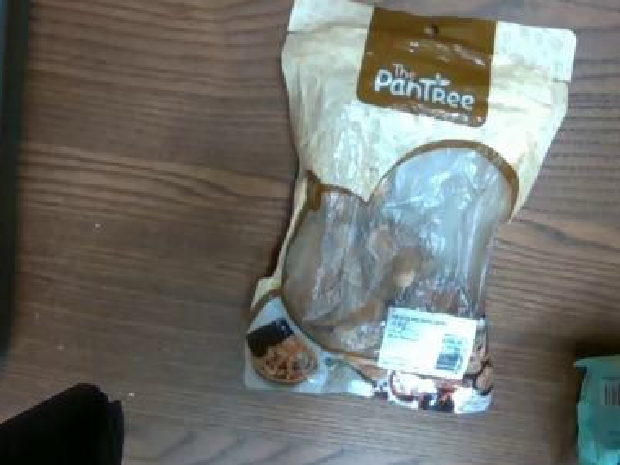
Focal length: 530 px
how far is pixel (454,384) from pixel (553,13) in real life
Round it. Answer: Roughly 22 centimeters in a straight line.
Pixel (469,0) — depth? Round it. Answer: Depth: 29 centimeters.
So how far away from us is pixel (255,229) in this picture? Round it. Answer: 32 centimeters, roughly.
distance from pixel (180,201) to pixel (580,439)? Round it. Answer: About 28 centimeters.
What's the range from the camera to pixel (180,201)? Round it. Answer: About 32 centimeters from the camera.
Camera distance of pixel (454,384)? Round it. Answer: 29 centimeters or so.
